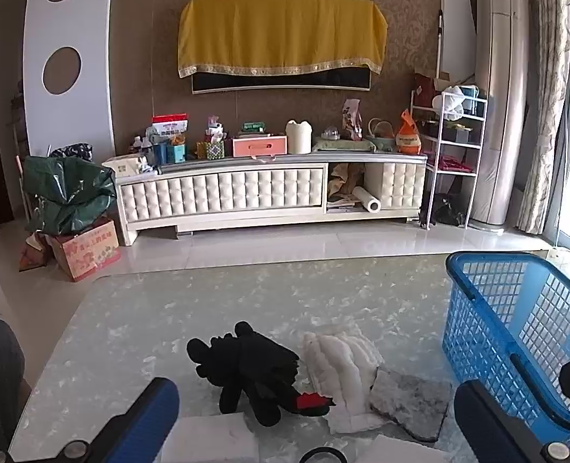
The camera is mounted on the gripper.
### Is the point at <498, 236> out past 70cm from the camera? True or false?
True

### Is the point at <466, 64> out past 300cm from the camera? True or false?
False

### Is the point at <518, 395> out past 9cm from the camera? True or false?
True

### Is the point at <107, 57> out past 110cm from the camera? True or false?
True

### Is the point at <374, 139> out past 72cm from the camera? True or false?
True

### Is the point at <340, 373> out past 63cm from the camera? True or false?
False

